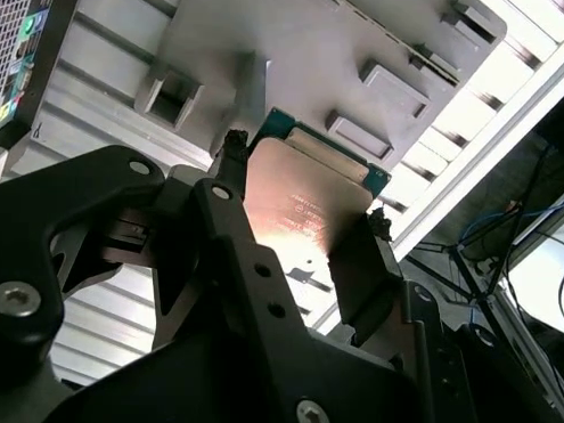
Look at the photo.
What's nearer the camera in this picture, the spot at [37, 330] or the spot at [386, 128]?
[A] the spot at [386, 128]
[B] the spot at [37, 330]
[B] the spot at [37, 330]

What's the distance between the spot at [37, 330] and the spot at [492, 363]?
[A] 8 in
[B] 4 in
[B] 4 in

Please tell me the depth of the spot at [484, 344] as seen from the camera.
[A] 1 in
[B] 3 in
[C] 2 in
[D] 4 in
[D] 4 in

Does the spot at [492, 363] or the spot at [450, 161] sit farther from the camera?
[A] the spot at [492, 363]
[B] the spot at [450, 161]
[B] the spot at [450, 161]

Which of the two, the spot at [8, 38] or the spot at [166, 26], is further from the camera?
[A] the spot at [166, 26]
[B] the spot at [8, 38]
[A] the spot at [166, 26]

